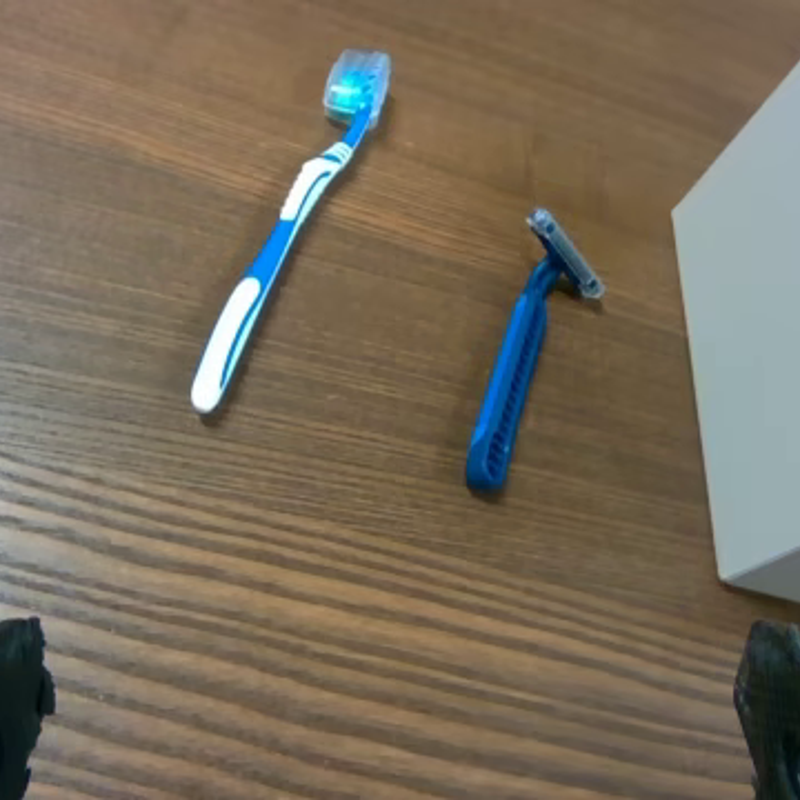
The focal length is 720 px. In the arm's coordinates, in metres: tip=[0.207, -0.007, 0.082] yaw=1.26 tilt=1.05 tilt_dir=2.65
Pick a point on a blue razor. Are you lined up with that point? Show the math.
Blue razor: at (496, 430)
Where the gripper would land if lowered vertically: (270, 746)
Offset right in the picture ≈ 0.061 m
Offset up in the picture ≈ 0.093 m
Picture right, in the arm's axes = (cos(yaw), sin(yaw)) = (cos(1.26), sin(1.26)) = (0.306, 0.952)
Picture up, in the arm's axes = (-sin(yaw), cos(yaw)) = (-0.952, 0.306)
Move = offset right × picture right + offset up × picture up = 0.061 × (0.306, 0.952) + 0.093 × (-0.952, 0.306) = (-0.070, 0.087) m
Goal = tip + move = (0.207, -0.007) + (-0.070, 0.087) = (0.137, 0.080) m
Distance to move = √((-0.070)² + 0.087²) = 0.112 m
Lined up (within 0.02 m)? 0.112 ≥ 0.02, so no
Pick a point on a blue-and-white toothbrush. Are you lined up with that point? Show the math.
Blue-and-white toothbrush: at (358, 78)
Where the gripper would land if lowered vertically: (270, 746)
Offset right in the picture ≈ 0.009 m
Offset up in the picture ≈ 0.252 m
Picture right, in the arm's axes = (cos(yaw), sin(yaw)) = (cos(1.26), sin(1.26)) = (0.306, 0.952)
Picture up, in the arm's axes = (-sin(yaw), cos(yaw)) = (-0.952, 0.306)
Move = offset right × picture right + offset up × picture up = 0.009 × (0.306, 0.952) + 0.252 × (-0.952, 0.306) = (-0.237, 0.086) m
Goal = tip + move = (0.207, -0.007) + (-0.237, 0.086) = (-0.030, 0.079) m
Distance to move = √((-0.237)² + 0.086²) = 0.252 m
Lined up (within 0.02 m)? 0.252 ≥ 0.02, so no
